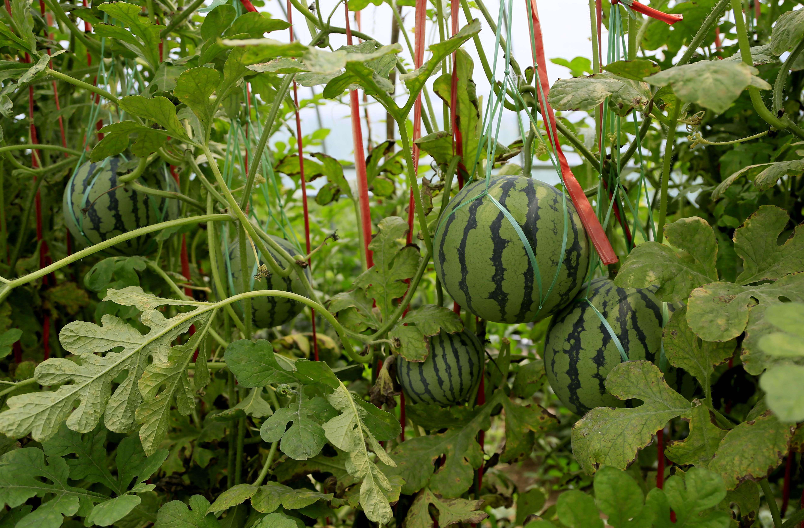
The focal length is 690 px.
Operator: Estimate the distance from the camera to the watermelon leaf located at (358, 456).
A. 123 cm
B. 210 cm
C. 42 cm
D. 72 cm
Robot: D.
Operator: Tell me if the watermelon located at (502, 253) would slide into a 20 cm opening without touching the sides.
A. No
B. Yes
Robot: B.
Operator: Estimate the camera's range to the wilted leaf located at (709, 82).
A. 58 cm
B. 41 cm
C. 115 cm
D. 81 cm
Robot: A.
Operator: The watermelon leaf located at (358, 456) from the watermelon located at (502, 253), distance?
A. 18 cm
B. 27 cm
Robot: B.
